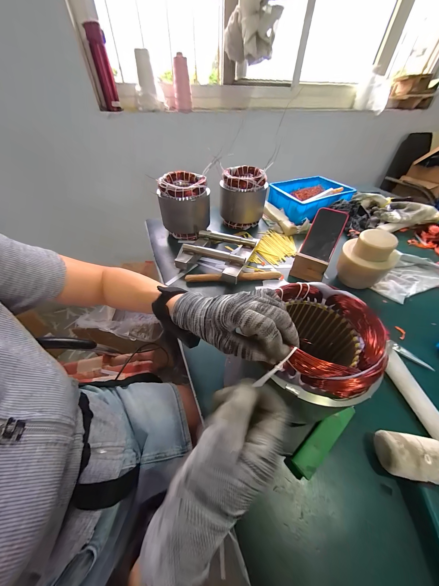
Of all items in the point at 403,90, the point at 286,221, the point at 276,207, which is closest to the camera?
the point at 286,221

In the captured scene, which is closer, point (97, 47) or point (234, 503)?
point (234, 503)

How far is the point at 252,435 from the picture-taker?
0.528 ft

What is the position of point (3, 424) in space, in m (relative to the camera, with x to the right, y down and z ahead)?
(-0.184, 0.112, 0.165)

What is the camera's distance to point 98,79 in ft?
2.428

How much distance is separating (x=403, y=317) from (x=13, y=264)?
688mm

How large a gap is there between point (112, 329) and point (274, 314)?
0.710m

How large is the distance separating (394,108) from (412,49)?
0.391m

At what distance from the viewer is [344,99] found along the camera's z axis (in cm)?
110.7

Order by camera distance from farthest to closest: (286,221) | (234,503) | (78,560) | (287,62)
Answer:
1. (287,62)
2. (286,221)
3. (78,560)
4. (234,503)

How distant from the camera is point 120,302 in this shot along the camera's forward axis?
13.13 inches

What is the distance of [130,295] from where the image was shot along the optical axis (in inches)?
12.33

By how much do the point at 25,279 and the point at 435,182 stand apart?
1.952 meters

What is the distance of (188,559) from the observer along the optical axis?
0.123m

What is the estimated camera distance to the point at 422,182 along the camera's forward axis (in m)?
1.249

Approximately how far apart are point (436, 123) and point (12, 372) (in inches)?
86.86

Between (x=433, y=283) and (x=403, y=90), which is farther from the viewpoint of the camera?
(x=403, y=90)

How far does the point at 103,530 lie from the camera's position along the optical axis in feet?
0.919

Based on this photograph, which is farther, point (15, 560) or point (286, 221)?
point (286, 221)

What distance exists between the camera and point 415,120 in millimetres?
1236

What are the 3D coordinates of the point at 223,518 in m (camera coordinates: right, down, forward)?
(0.003, 0.151, 0.130)

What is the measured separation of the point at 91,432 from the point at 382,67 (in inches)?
79.57

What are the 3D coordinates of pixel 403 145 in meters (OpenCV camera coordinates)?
(1.276, -1.026, 1.347)
